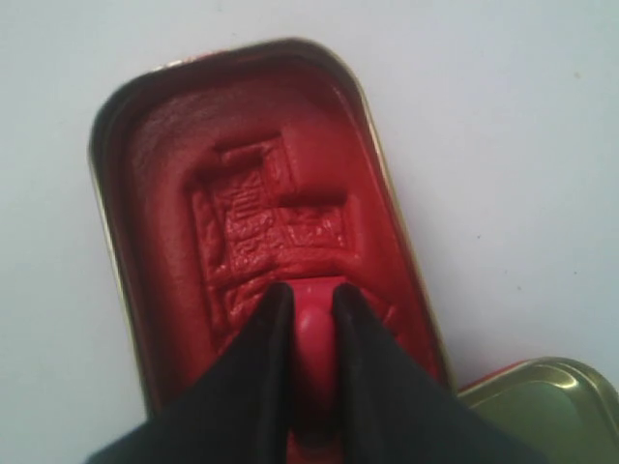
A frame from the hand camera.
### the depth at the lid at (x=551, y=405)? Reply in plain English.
In this image, the depth of the lid at (x=551, y=405) is roughly 6.2 in.

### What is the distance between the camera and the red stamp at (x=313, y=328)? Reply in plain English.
Along the camera's viewing axis, the red stamp at (x=313, y=328) is 3.9 in out.

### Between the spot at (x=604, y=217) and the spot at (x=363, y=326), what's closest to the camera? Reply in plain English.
Between the spot at (x=604, y=217) and the spot at (x=363, y=326), the one closer to the camera is the spot at (x=363, y=326).

